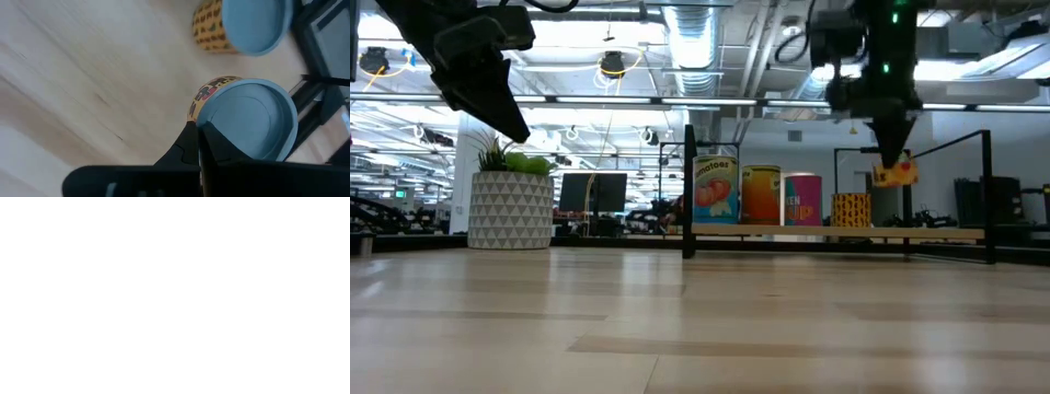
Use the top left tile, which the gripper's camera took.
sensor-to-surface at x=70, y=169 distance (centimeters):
22.5
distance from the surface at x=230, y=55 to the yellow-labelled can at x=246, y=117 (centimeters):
16.1
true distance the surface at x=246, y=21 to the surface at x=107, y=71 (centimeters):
15.9
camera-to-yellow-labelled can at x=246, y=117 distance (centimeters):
11.9
